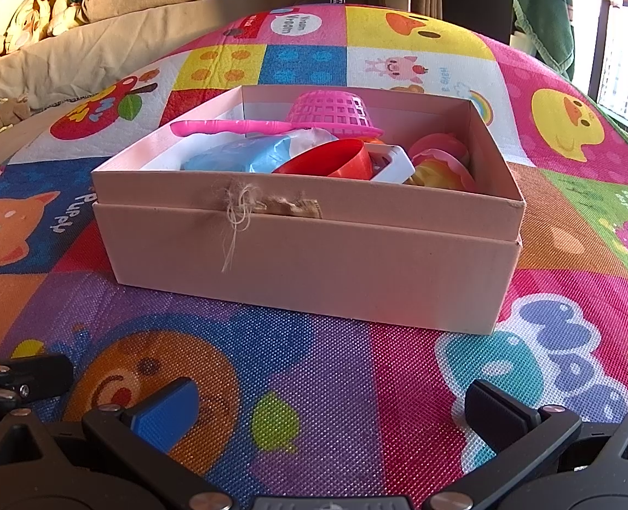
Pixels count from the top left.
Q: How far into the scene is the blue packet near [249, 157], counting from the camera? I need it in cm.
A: approx. 22.4 cm
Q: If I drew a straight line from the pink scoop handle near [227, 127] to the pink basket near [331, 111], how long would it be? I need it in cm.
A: approx. 7.7 cm
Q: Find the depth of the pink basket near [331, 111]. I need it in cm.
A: approx. 26.5 cm
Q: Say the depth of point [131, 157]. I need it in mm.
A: approx. 192 mm
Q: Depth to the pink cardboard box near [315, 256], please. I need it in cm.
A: approx. 16.3 cm
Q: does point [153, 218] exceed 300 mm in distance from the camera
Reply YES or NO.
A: NO
